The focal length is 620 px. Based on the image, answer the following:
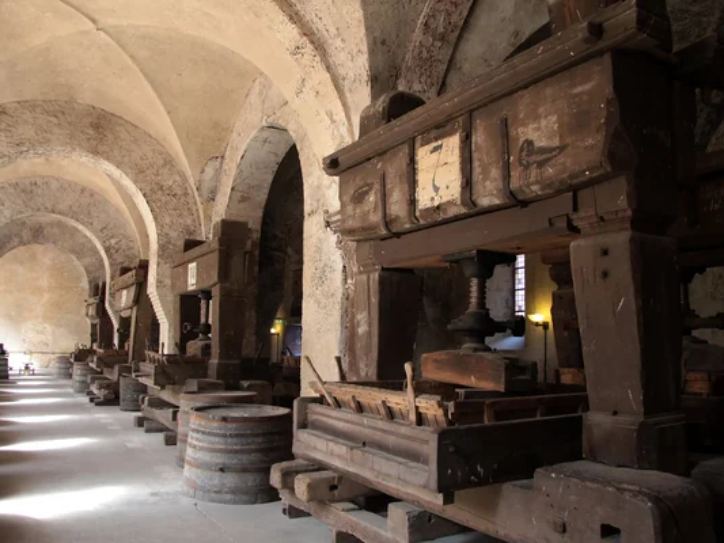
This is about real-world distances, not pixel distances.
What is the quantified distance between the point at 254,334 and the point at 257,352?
1.11 feet

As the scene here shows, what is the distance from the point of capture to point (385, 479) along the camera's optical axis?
285 cm

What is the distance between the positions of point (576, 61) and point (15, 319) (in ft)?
92.1

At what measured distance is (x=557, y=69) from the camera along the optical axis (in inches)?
111

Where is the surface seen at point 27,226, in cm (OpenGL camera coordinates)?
(-1192, 162, -2237)

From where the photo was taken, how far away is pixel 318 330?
683cm

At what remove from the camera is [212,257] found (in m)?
8.34

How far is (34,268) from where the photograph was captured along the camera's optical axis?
2648 cm

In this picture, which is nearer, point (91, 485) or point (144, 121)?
point (91, 485)

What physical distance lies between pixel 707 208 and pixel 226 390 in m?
5.68

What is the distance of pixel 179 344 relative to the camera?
33.5ft

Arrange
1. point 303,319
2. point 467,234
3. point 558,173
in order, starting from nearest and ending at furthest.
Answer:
point 558,173, point 467,234, point 303,319

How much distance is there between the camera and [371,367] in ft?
14.0

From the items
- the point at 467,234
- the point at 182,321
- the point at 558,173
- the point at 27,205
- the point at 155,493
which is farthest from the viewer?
the point at 27,205

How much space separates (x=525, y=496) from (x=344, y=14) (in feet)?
14.2

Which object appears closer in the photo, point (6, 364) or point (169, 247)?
point (169, 247)

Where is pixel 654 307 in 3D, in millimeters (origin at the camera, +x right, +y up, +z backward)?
(1225, -151, -2603)

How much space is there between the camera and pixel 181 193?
12.1 m

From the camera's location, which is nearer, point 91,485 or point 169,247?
point 91,485

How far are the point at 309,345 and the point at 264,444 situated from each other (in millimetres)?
1963

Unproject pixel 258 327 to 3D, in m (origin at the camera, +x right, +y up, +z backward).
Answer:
(-2.05, -1.12, -12.42)

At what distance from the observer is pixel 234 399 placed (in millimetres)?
6384

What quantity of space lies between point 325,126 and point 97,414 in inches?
301
